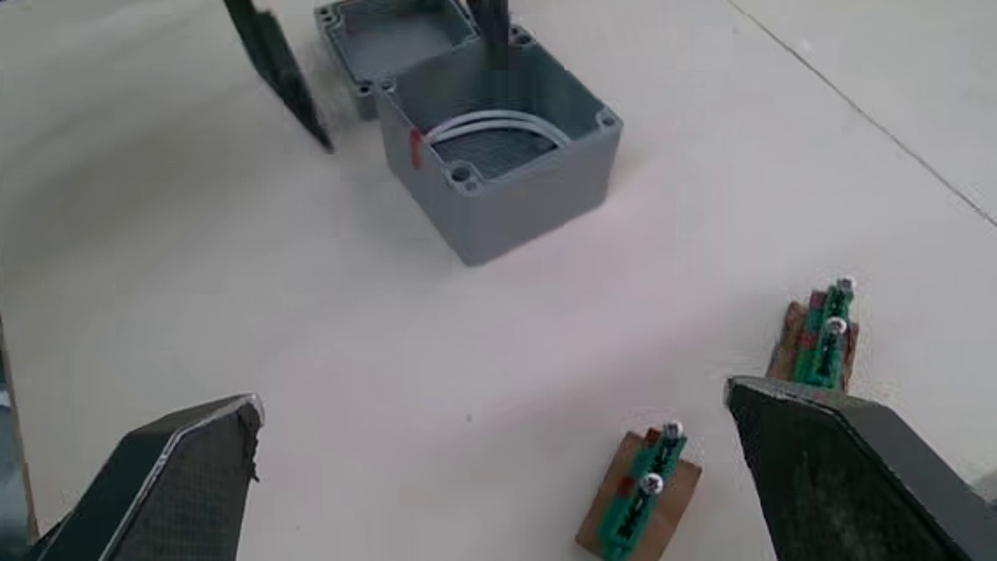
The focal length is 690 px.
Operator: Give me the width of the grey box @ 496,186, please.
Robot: 8.3 cm.
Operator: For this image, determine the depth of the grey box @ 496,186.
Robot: 24.7 cm.
